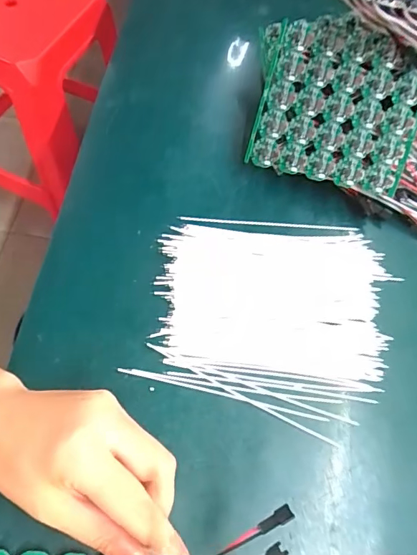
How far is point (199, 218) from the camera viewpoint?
0.367m

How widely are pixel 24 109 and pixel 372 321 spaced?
2.579ft

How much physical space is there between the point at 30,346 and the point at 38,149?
728mm

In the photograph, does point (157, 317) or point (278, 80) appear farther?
point (278, 80)

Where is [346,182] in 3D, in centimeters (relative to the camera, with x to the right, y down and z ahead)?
(10.8, -7.4, 36.5)

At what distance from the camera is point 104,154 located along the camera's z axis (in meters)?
0.391

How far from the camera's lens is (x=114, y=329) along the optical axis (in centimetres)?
31.7

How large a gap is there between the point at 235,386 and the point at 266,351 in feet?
0.113

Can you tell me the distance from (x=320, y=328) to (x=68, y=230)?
0.209 meters

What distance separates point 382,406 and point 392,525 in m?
0.073

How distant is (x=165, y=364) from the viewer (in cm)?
30.8

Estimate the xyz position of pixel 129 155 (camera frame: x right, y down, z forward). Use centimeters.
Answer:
(-6.9, -10.5, 39.2)

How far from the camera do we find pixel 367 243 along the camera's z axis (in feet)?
1.188

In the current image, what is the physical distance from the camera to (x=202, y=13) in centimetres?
52.1

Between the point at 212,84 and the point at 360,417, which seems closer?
the point at 360,417

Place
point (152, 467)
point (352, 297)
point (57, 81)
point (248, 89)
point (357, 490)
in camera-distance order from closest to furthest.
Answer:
point (152, 467)
point (357, 490)
point (352, 297)
point (248, 89)
point (57, 81)

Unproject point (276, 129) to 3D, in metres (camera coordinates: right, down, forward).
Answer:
(0.054, -0.118, 0.370)

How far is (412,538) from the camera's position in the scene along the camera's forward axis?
273mm

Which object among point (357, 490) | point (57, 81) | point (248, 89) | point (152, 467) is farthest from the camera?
point (57, 81)

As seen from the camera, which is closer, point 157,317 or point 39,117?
point 157,317

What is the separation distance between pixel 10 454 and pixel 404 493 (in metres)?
0.238

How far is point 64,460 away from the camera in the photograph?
0.204 metres

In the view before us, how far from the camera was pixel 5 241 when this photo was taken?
3.717 ft
